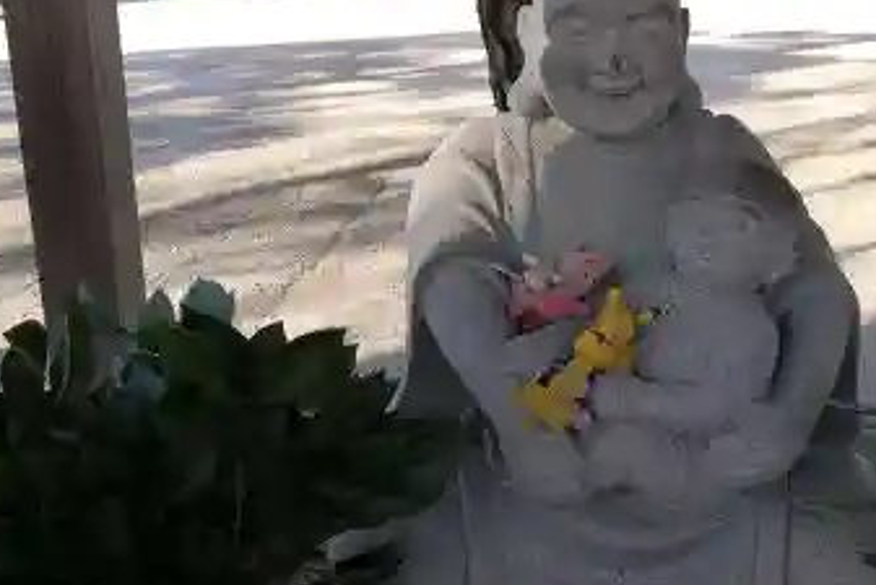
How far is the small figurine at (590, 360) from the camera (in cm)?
146.6
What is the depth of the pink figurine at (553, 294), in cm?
153.4
